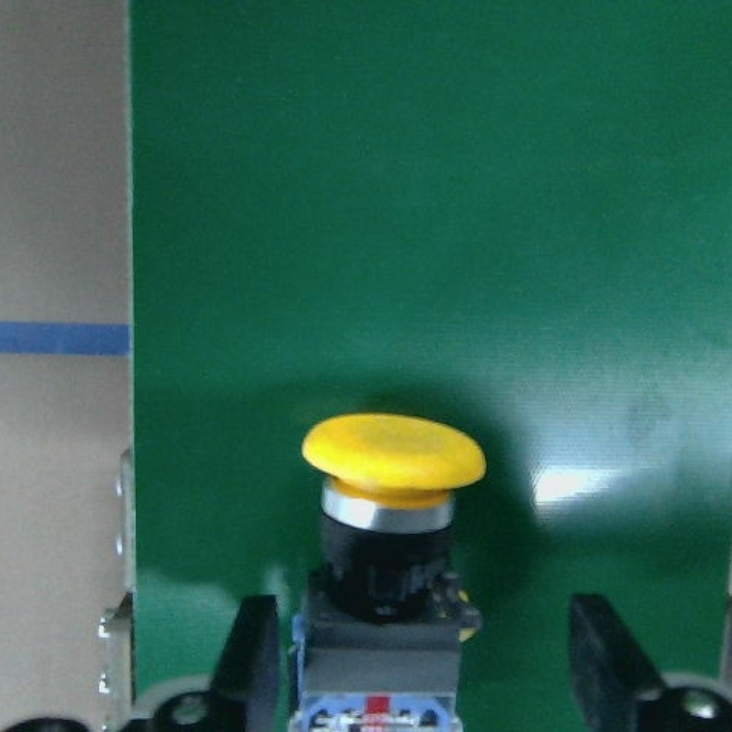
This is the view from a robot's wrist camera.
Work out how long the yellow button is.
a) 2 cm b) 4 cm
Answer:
b
